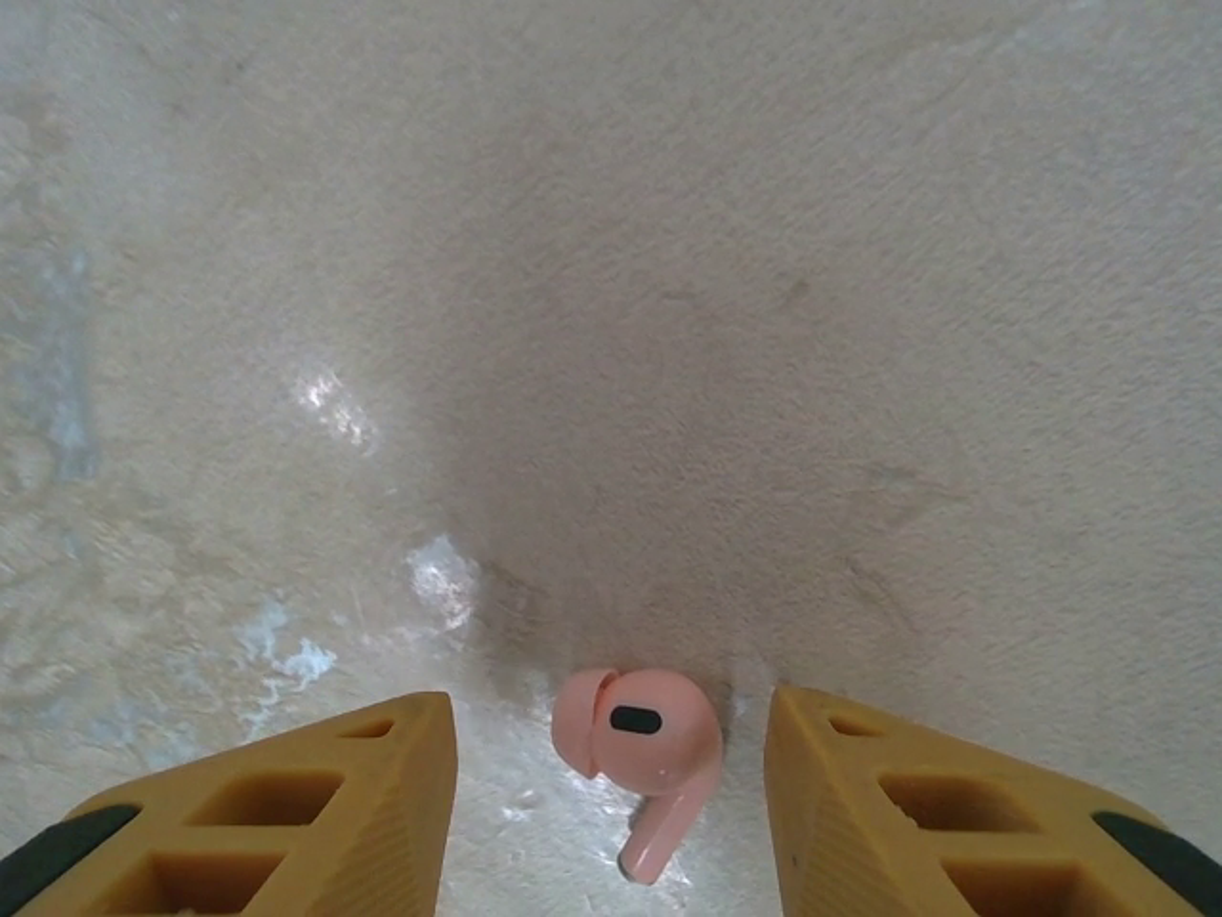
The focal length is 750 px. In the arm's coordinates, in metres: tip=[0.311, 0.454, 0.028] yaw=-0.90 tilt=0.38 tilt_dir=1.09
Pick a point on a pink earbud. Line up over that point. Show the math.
Pink earbud: at (638, 726)
Going straight down, the gripper lands at: (612, 722)
Offset right in the image ≈ 0.003 m
Offset up in the image ≈ 0.000 m
Image right, in the arm's axes = (cos(yaw), sin(yaw)) = (cos(-0.90), sin(-0.90)) = (0.622, -0.783)
Image up, in the arm's axes = (-sin(yaw), cos(yaw)) = (0.783, 0.622)
Move = offset right * image right + offset up * image up = 0.003 * (0.622, -0.783) + 0.000 * (0.783, 0.622) = (0.002, -0.002) m
Target = tip + move = (0.311, 0.454) + (0.002, -0.002) = (0.313, 0.452) m
Distance to move = sqrt(0.002^2 + (-0.002)^2) = 0.003 m
Lined up before the move (within 0.02 m)? 0.003 < 0.02, so yes
